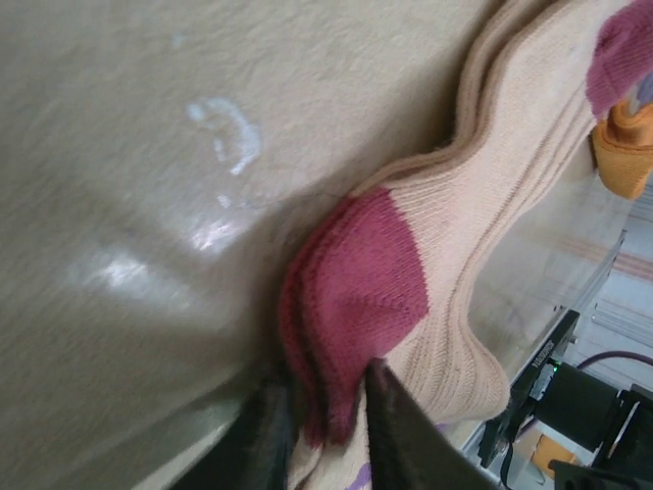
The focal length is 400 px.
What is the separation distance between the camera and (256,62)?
0.064m

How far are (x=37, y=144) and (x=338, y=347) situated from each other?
66 mm

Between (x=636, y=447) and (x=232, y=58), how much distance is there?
418 mm

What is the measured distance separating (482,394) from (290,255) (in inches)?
4.10

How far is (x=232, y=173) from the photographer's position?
0.069 m

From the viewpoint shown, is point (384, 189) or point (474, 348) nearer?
point (384, 189)

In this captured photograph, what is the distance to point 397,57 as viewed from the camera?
8.8 centimetres

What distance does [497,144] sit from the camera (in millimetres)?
114

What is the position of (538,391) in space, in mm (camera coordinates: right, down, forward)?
(205, 141, 374)

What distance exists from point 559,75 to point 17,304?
6.17 inches

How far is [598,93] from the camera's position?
159 millimetres

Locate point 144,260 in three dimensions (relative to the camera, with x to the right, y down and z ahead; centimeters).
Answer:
(-2.8, 0.3, 6.3)

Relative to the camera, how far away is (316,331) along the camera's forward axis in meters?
0.084

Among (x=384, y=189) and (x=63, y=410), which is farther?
(x=384, y=189)

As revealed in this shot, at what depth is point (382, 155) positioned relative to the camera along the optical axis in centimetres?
9.6

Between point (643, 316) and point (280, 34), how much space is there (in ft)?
2.354

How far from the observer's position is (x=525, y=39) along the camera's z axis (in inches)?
4.19

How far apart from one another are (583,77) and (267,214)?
13.9 centimetres

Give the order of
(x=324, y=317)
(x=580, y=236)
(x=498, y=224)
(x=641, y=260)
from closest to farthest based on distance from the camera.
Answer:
(x=324, y=317), (x=498, y=224), (x=580, y=236), (x=641, y=260)

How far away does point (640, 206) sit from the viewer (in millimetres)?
539

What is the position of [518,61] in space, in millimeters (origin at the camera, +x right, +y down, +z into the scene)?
(54, -50, 108)

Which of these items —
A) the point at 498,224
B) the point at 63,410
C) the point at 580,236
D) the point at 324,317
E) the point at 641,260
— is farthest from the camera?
the point at 641,260
